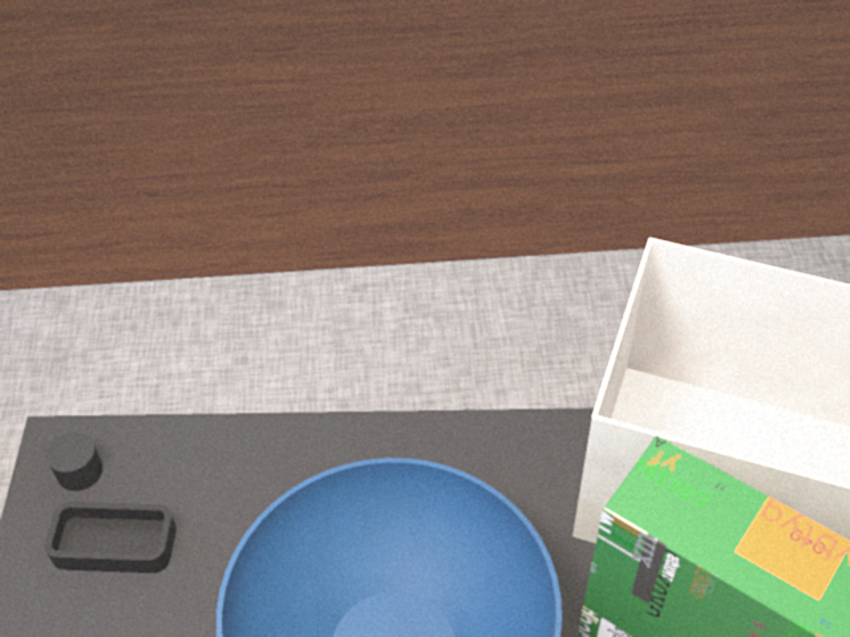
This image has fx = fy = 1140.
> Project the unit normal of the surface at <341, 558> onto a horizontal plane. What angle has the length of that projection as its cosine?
Around 53 degrees.
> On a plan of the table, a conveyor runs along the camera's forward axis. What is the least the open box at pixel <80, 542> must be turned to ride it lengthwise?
Around 86 degrees.
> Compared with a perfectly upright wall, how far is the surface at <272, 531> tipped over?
Around 24 degrees.
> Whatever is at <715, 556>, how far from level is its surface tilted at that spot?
Around 0 degrees.
